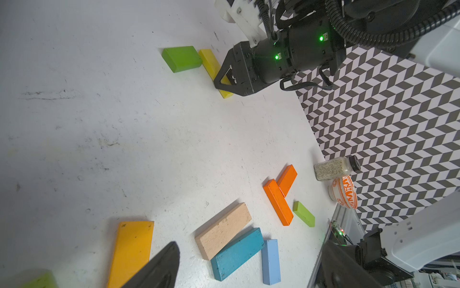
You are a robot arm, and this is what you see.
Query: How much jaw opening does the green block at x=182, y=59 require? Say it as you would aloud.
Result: Thirty-seven millimetres.
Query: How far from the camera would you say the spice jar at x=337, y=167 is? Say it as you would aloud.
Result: Four hundred fifty-seven millimetres.
